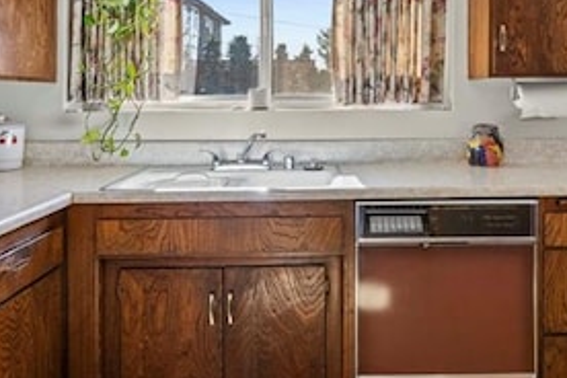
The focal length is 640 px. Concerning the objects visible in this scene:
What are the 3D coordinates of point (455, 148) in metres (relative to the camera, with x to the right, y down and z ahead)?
(0.77, -0.18, 2.78)

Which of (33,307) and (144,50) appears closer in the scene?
(33,307)

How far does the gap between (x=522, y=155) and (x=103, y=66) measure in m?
1.90

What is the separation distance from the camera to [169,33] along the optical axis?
2862mm

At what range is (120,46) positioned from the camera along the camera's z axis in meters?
2.84

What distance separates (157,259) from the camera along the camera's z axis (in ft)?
7.38

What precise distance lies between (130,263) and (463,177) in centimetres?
122

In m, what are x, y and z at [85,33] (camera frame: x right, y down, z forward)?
(-0.87, -0.70, 2.84)

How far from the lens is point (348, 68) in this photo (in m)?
2.82

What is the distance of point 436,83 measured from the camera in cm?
280

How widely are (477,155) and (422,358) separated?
0.87 metres

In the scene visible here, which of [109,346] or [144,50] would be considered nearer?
[109,346]

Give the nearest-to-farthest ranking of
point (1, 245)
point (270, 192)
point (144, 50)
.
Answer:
1. point (1, 245)
2. point (270, 192)
3. point (144, 50)

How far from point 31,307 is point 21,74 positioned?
951mm

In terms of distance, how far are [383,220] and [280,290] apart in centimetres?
42

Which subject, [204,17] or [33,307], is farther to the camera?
[204,17]

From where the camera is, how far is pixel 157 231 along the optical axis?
2.23 m

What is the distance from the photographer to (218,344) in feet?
7.47

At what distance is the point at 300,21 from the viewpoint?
287 cm

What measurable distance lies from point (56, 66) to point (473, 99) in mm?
1841

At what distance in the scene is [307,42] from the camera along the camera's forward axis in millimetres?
2879

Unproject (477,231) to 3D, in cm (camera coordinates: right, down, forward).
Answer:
(67, 14, 216)

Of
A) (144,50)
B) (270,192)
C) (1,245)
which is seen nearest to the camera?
(1,245)
